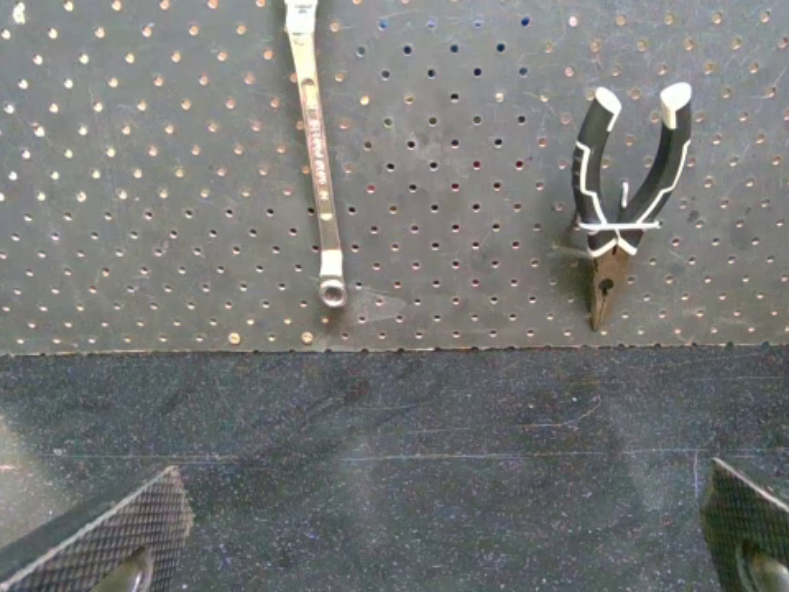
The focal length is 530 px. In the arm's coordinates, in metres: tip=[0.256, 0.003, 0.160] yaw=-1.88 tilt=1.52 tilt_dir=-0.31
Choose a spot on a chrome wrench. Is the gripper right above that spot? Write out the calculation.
Chrome wrench: pixel (322, 206)
Where the gripper would land: below the image
Gap right in the image ≈ -0.081 m
Gap up in the image ≈ 0.239 m
Image right, in the arm's axes = (cos(yaw), sin(yaw)) = (cos(-1.88), sin(-1.88)) = (-0.304, -0.953)
Image up, in the arm's axes = (-sin(yaw), cos(yaw)) = (0.953, -0.304)
Move = gap right * image right + gap up * image up = -0.081 * (-0.304, -0.953) + 0.239 * (0.953, -0.304) = (0.252, 0.005) m
New position = tip + move = (0.256, 0.003) + (0.252, 0.005) = (0.508, 0.008) m
Length of the move = sqrt(0.252^2 + 0.005^2) = 0.252 m
Lined up (within 0.02 m)? 0.252 >= 0.02, so no
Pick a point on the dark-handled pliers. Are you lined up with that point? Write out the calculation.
Dark-handled pliers: pixel (615, 237)
Where the gripper would land: below the image
Gap right in the image ≈ 0.093 m
Gap up in the image ≈ 0.223 m
Image right, in the arm's axes = (cos(yaw), sin(yaw)) = (cos(-1.88), sin(-1.88)) = (-0.304, -0.953)
Image up, in the arm's axes = (-sin(yaw), cos(yaw)) = (0.953, -0.304)
Move = gap right * image right + gap up * image up = 0.093 * (-0.304, -0.953) + 0.223 * (0.953, -0.304) = (0.184, -0.156) m
New position = tip + move = (0.256, 0.003) + (0.184, -0.156) = (0.440, -0.153) m
Length of the move = sqrt(0.184^2 + (-0.156)^2) = 0.241 m
Lined up (within 0.02 m)? 0.241 >= 0.02, so no
